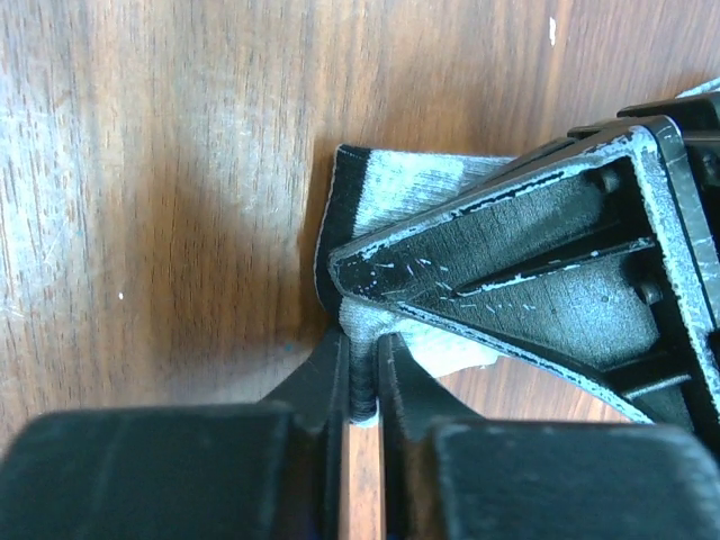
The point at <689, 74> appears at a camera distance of 0.20m.
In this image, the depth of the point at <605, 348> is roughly 0.11m.
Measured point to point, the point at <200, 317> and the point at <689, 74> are 0.24m apart.
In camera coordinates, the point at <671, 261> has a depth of 0.09m.
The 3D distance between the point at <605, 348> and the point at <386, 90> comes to 0.10m.
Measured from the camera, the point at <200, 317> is 0.13m away.
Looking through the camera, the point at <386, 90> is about 0.14m away.
